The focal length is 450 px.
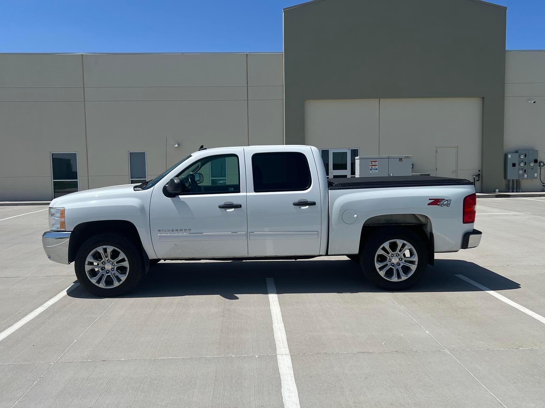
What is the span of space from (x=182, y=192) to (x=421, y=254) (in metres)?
3.43

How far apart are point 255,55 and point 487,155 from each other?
488 inches

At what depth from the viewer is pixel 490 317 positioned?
5273 millimetres

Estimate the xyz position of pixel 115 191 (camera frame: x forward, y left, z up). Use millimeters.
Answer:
(6277, 2178, 168)

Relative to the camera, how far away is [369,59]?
21.5m

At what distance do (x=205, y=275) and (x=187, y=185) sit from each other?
1868mm

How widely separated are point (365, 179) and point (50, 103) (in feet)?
62.7

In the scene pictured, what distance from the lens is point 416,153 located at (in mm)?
22172

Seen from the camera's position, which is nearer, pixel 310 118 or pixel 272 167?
pixel 272 167

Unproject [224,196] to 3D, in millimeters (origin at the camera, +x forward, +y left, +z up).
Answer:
(6168, 654, 105)

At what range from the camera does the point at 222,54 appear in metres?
21.6

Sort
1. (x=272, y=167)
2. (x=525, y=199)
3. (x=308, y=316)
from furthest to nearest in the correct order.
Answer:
1. (x=525, y=199)
2. (x=272, y=167)
3. (x=308, y=316)

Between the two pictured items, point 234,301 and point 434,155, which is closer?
point 234,301

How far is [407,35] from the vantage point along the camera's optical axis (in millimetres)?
21500

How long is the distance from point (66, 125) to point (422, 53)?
1747cm

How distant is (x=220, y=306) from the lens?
19.0ft

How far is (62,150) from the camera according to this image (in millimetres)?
21812

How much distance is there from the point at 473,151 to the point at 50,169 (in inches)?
822

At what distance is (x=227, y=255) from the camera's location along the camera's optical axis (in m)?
6.22

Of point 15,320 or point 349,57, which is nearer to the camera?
point 15,320

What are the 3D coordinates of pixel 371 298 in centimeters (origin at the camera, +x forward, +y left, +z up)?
(605, -132, -127)

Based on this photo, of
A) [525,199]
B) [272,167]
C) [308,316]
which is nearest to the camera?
[308,316]

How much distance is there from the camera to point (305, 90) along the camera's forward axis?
70.8 feet
